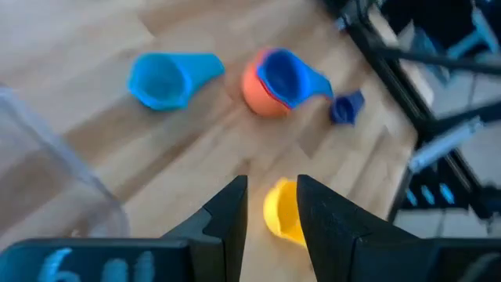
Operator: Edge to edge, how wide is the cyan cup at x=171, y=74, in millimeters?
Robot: 90 mm wide.
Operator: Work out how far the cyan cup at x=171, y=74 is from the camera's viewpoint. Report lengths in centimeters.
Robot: 29.1 cm, roughly.
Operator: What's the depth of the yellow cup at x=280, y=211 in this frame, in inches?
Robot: 12.3 in, roughly.
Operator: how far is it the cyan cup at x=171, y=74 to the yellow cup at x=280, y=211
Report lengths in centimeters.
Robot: About 20.8 cm apart.
